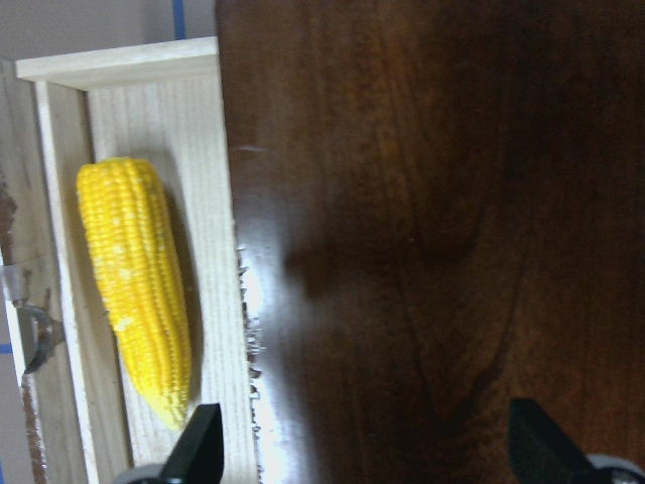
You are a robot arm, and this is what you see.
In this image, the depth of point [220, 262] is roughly 0.33 m.
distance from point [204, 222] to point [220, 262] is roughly 0.03 m
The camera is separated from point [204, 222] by 0.33 m.
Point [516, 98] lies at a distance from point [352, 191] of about 0.09 m.
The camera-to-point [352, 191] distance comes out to 0.23 m.
